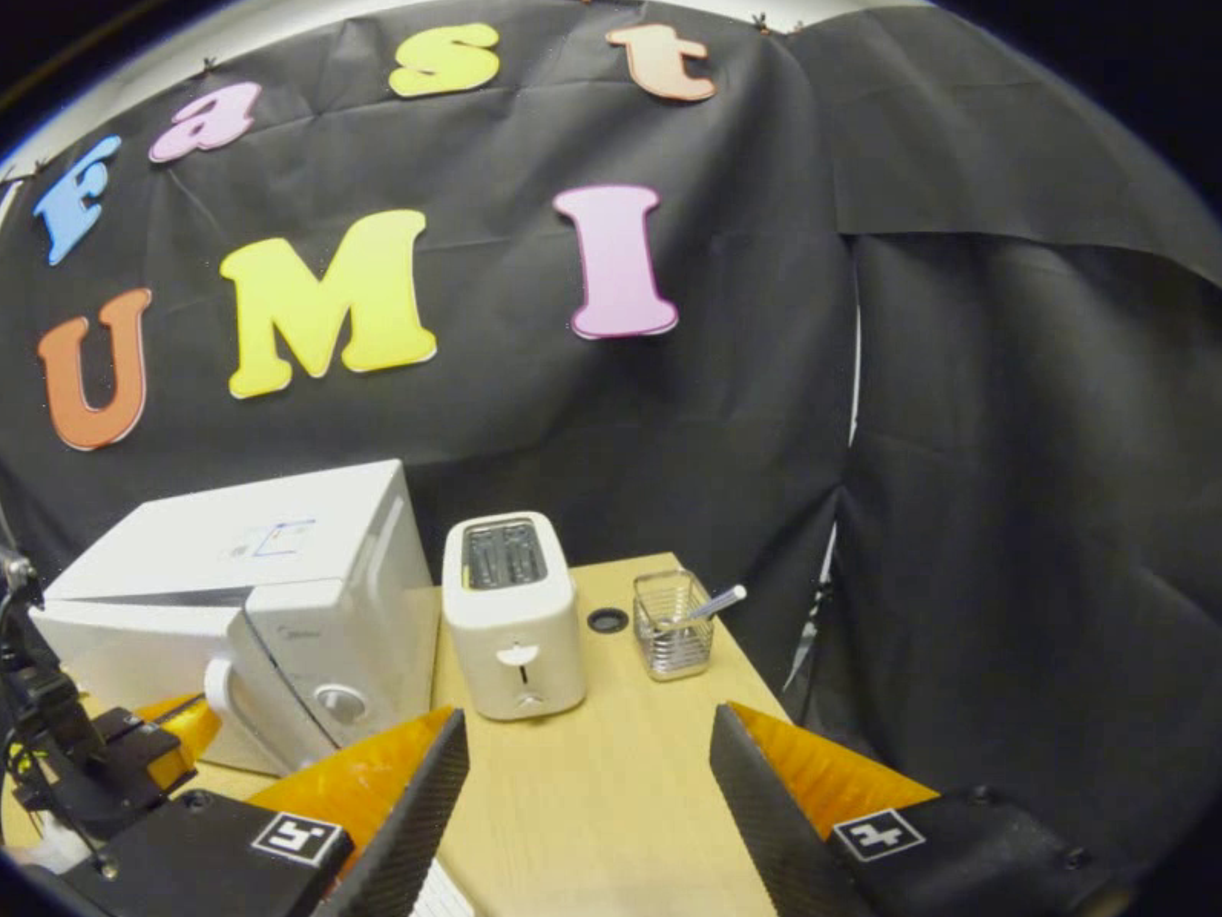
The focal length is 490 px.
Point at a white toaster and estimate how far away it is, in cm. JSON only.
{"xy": [506, 572], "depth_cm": 49.4}
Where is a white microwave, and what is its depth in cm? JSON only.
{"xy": [253, 600], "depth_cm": 31.0}
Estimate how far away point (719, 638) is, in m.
0.597
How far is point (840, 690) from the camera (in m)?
1.010
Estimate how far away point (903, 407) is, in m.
0.692
